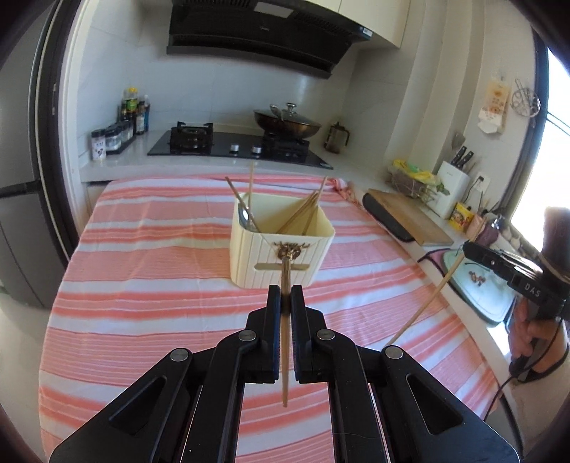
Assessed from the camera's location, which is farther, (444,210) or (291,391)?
(444,210)

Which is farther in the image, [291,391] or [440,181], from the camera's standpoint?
[440,181]

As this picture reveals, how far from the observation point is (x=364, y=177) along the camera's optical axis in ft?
3.123

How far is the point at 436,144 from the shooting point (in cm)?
79.7

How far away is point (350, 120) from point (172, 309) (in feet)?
4.183

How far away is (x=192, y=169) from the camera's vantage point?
62.2cm

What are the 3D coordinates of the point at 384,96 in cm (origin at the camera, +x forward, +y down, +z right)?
(85.9, -70.2, 50.8)

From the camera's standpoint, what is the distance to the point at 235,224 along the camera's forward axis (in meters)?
0.341

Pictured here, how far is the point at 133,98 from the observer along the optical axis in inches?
27.68

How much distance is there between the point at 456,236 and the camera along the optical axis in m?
0.711

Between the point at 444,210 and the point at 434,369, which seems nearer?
the point at 434,369

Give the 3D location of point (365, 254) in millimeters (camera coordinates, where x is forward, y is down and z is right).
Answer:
(540, 47, 212)

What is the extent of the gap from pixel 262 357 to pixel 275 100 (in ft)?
4.216

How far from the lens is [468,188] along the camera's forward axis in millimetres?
759

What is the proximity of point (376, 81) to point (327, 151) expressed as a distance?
0.521 meters

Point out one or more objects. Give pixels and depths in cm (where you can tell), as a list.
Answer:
- single wooden chopstick [284,341]
- pink-and-white striped cloth [143,285]: 31.2 cm
- cream ribbed utensil holder [278,249]: 33.0 cm
- metal spoon [245,217]

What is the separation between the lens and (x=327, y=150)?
1223 mm

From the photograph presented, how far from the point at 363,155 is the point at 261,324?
3.808 feet
